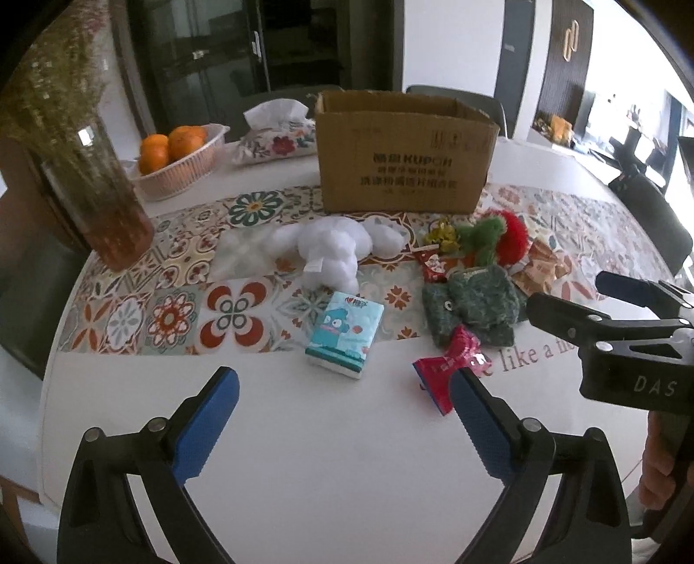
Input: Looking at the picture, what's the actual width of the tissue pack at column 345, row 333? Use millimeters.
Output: The tissue pack at column 345, row 333: about 54 millimeters.
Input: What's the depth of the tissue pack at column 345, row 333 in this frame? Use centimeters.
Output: Roughly 23.5 centimeters.
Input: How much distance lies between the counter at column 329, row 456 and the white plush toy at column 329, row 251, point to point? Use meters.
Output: They're about 0.187 meters apart.
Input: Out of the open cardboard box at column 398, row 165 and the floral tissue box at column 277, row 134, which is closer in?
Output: The open cardboard box is closer.
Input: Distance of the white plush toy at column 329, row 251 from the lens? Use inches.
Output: I'd say 9.9 inches.
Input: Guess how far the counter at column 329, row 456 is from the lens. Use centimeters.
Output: Approximately 20.0 centimeters.
